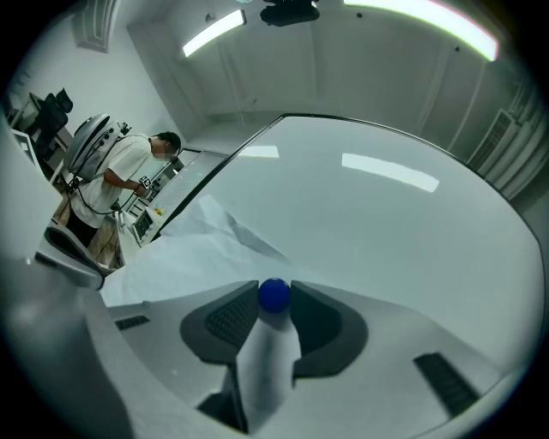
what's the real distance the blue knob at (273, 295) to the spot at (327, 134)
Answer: 0.281m
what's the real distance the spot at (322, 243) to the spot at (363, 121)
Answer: 0.321m
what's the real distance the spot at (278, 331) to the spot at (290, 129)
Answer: 0.340m
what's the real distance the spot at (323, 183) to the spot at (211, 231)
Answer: 0.155m
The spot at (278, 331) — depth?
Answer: 0.083m
